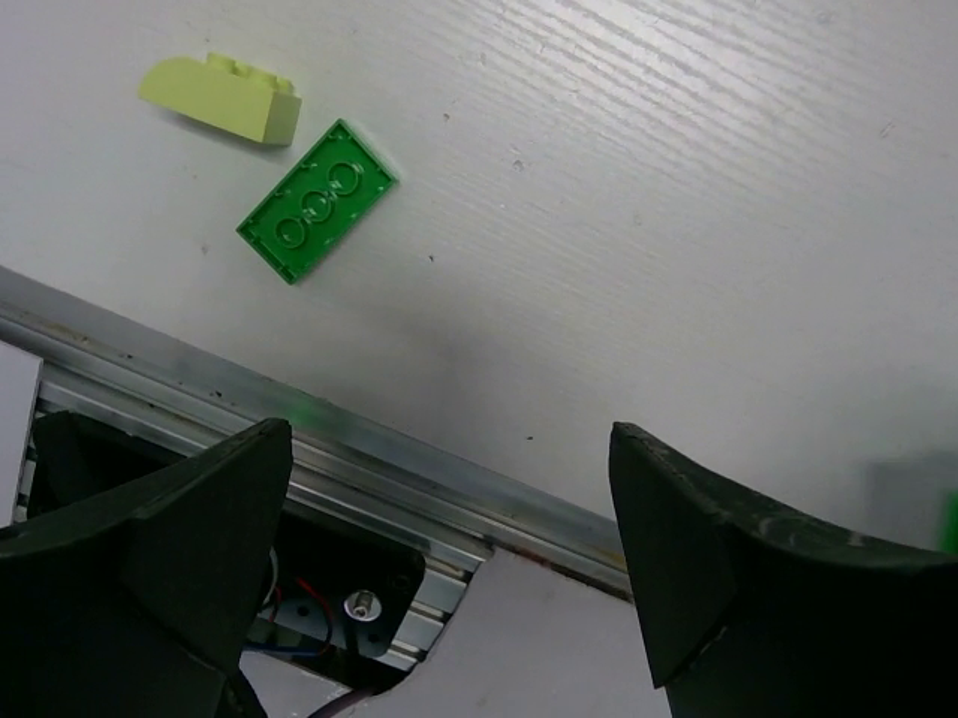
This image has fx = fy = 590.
Q: What lateral direction in this image must the pale yellow-green lego at pixel (222, 99) travel to become aligned with the gripper?
A: right
Q: Is the gripper to the left or right of the green lego at pixel (318, 220) in the image?
A: right
Q: To be placed on the pale yellow-green lego at pixel (222, 99), does the green lego at pixel (318, 220) have to go down or up in the frame?
A: up
